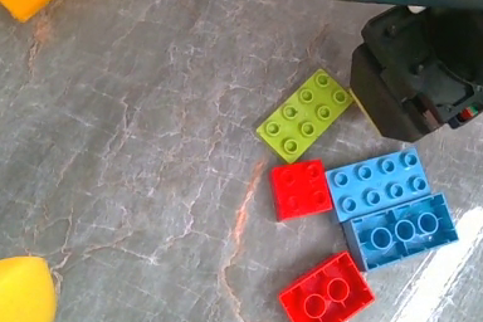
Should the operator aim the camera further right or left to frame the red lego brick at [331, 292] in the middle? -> right
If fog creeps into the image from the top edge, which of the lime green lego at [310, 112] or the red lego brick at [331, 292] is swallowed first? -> the lime green lego
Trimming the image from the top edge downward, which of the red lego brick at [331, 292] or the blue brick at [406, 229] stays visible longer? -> the red lego brick
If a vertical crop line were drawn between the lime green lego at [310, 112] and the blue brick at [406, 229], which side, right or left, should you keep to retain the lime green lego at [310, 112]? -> left
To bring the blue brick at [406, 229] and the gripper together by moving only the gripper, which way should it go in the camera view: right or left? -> right
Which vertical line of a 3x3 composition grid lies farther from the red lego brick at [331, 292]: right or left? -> left
